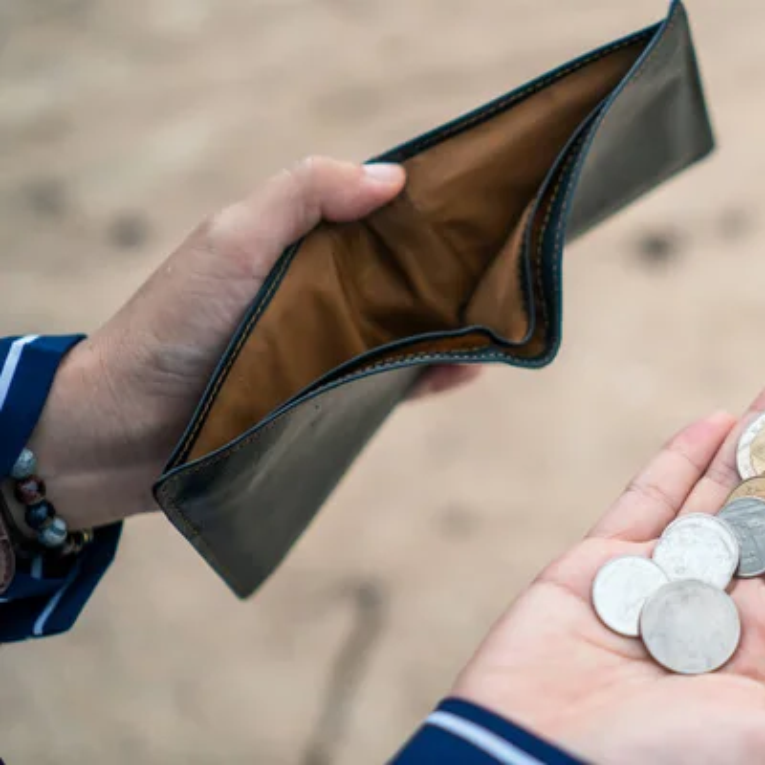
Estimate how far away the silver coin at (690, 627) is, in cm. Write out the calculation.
Edge pixels: (639, 627), (741, 627)
Real size ≈ 2.4 cm
Size in the image = 741 − 639 = 102 px
Focal length ≈ 2000 px
Distance from the camera = focal length × real size / size in the image = 2000 × 2.4 / 102 = 47.1 cm
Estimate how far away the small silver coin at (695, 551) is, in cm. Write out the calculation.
Edge pixels: (652, 551), (739, 551)
Real size ≈ 2.1 cm
Size in the image = 739 − 652 = 87 px
Distance from the camera = focal length × real size / size in the image = 2000 × 2.1 / 87 = 48.3 cm
